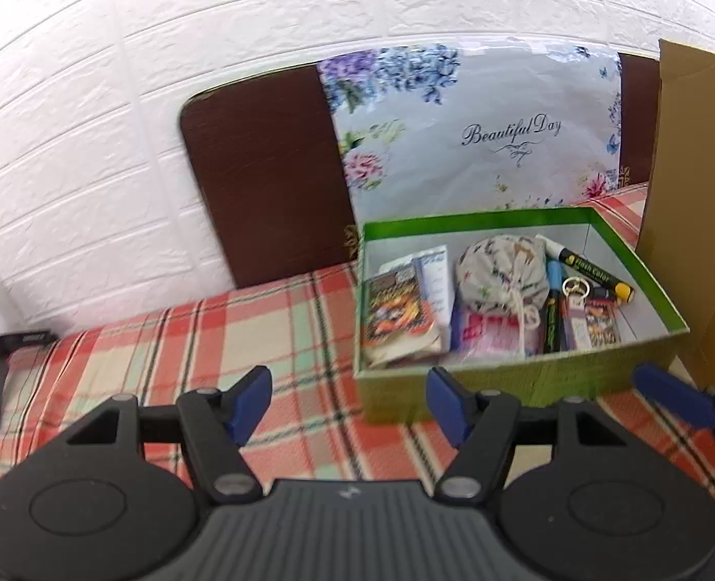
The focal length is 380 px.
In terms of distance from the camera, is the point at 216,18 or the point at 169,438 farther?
the point at 216,18

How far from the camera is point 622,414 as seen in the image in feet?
0.800

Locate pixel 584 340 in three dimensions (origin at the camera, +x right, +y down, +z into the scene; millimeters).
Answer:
(194, 43, 284)

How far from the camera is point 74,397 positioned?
0.334 m

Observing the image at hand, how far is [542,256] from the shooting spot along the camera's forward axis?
0.328 m

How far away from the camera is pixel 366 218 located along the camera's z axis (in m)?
0.457

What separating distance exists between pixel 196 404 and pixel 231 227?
0.369 m

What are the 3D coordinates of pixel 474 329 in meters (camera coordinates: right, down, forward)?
(0.096, 0.032, 0.304)

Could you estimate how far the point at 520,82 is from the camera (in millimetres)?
403

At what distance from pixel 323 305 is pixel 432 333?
0.571ft

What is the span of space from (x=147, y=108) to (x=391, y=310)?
33.7 cm

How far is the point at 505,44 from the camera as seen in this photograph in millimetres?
380

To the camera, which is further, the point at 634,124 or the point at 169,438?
the point at 634,124

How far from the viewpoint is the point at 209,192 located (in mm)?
402

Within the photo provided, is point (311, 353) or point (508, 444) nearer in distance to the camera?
point (508, 444)

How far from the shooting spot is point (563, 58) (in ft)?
1.287

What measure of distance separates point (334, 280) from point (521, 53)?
14.77 inches

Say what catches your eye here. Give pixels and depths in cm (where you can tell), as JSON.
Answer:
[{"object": "green box", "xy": [511, 380], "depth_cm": 24.3}, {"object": "booklet", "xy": [396, 313], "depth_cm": 29.5}, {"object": "pouch", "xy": [504, 270], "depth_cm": 29.5}, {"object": "cardboard", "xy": [707, 211]}, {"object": "plaid cloth", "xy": [152, 349], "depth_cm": 39.3}, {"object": "marker", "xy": [594, 272], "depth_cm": 32.8}]
